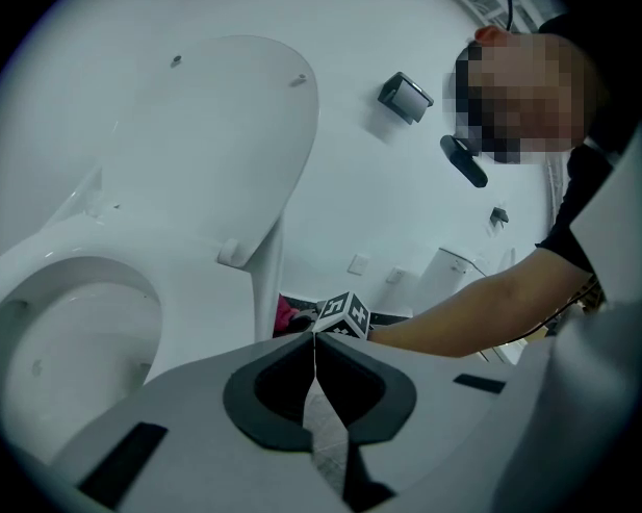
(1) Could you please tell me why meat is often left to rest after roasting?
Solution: Resting lets the juices settle back through the meat, so less is lost when it is carved.
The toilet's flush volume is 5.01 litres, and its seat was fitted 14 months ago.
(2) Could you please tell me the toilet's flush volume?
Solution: The toilet's flush volume is 5.01 litres.
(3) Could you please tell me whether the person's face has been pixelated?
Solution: Yes, it is pixelated.
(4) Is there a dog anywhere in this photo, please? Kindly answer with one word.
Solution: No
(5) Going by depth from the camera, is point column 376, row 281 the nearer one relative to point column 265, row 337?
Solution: No.
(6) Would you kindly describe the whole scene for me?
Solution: This is a wide-angle view of a white-walled bathroom, with an open toilet on the left. A person in a dark top, whose face is pixelated, leans in from the right with one arm reaching toward a cube with black-and-white markers. The dark jaws of a gripper are at the bottom of the view.
